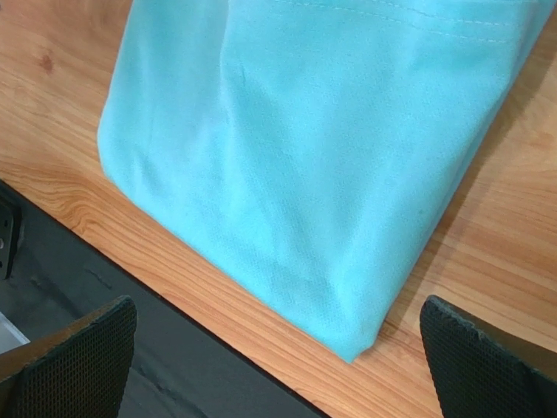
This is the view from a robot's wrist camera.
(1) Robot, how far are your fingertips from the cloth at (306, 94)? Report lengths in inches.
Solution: 5.2
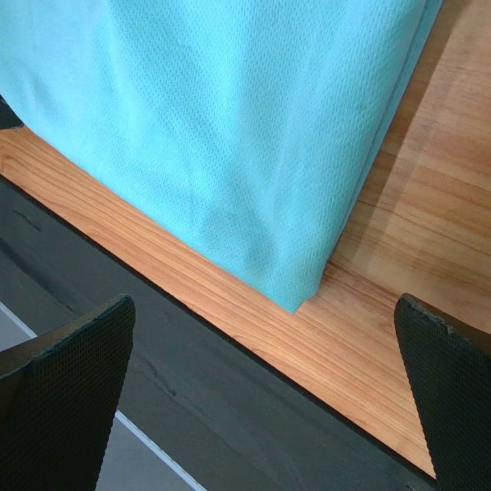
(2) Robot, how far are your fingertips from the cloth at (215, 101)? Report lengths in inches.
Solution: 3.0
